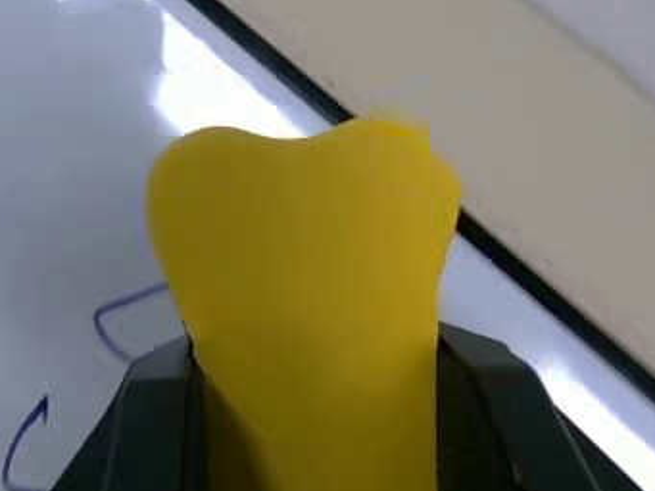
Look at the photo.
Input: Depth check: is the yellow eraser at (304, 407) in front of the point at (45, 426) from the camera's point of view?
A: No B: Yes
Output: B
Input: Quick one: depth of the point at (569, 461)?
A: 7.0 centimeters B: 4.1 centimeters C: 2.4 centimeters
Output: A
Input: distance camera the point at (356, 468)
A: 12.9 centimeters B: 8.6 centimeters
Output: B
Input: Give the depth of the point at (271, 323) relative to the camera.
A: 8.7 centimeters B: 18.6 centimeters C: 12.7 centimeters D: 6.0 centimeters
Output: A
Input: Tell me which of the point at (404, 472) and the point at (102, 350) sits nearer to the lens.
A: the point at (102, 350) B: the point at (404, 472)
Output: B
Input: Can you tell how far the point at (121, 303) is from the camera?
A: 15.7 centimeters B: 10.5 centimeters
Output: A
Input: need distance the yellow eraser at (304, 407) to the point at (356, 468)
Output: 0.9 centimeters
